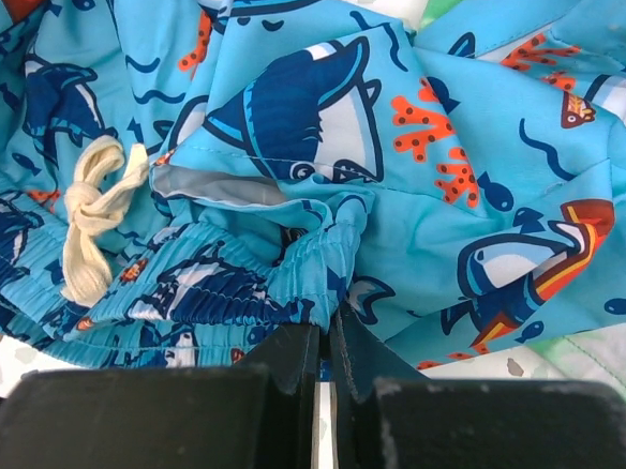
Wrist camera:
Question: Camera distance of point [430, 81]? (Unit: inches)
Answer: 5.8 in

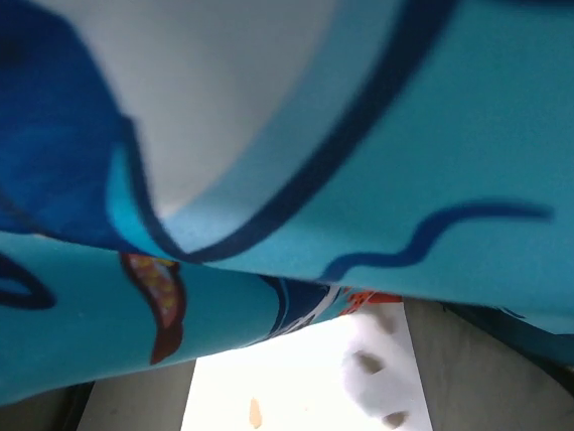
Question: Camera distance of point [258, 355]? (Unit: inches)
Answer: 8.0 in

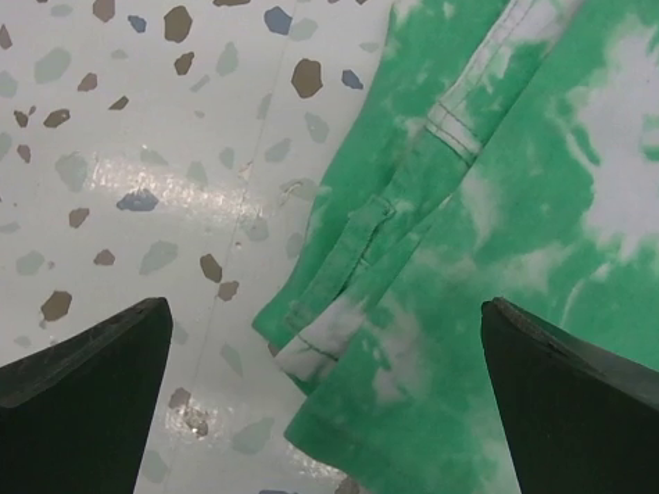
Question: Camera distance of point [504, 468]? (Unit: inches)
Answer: 7.7 in

